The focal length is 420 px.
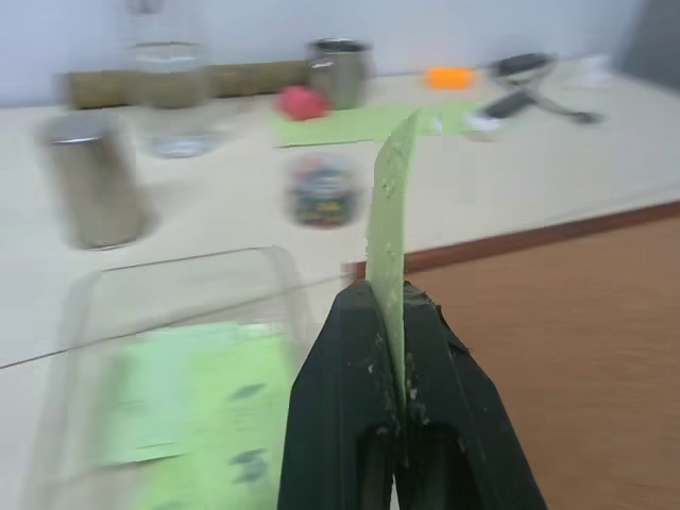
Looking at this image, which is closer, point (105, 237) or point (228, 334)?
point (228, 334)

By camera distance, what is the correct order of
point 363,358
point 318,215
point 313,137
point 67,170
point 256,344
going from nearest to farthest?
point 363,358 → point 256,344 → point 67,170 → point 318,215 → point 313,137

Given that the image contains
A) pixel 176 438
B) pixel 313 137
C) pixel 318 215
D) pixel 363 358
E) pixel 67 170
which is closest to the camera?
pixel 363 358

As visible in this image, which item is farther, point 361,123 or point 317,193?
point 361,123

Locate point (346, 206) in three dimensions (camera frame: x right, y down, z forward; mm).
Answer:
(6, -40, 332)

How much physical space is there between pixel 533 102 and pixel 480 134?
169mm

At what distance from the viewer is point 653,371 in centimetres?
23.9

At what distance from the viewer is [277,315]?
0.26 meters

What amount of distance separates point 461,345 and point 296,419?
3.0cm

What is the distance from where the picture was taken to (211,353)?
0.709 ft

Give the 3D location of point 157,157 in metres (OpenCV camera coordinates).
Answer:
(-0.174, -0.096, 0.399)

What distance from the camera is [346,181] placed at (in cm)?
32.4

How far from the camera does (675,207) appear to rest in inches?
15.41

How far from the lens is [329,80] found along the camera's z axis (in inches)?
19.28

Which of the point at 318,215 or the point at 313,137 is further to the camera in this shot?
the point at 313,137

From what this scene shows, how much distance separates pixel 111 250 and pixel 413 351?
285 millimetres

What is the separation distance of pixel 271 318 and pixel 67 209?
165mm

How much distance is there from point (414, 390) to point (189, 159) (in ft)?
1.28

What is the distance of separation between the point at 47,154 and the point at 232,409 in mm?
202

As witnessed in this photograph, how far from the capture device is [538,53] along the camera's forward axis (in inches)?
29.59

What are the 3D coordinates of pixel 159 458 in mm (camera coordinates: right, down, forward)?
(-76, 86, 176)

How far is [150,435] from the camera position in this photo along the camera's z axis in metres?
0.18

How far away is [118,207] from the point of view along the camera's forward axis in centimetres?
28.4
